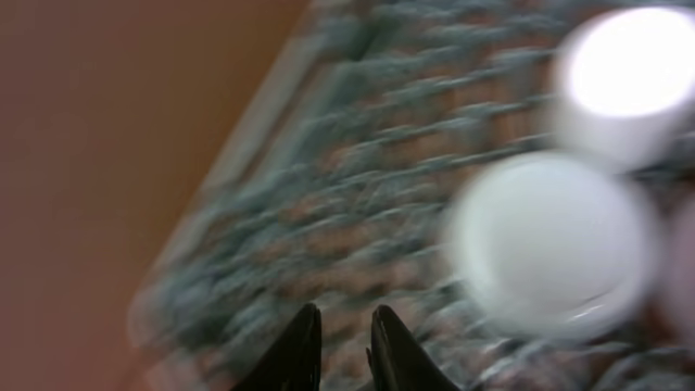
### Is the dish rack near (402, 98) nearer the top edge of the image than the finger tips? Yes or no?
Yes.

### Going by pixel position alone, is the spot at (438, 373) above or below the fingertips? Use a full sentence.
The spot at (438, 373) appears below the fingertips in the picture.

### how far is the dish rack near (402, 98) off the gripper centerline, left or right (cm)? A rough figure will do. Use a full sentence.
Compared with the fingertips, the dish rack near (402, 98) sits off to the side by 5 cm right.

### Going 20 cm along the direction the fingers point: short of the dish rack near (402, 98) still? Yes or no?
Yes.

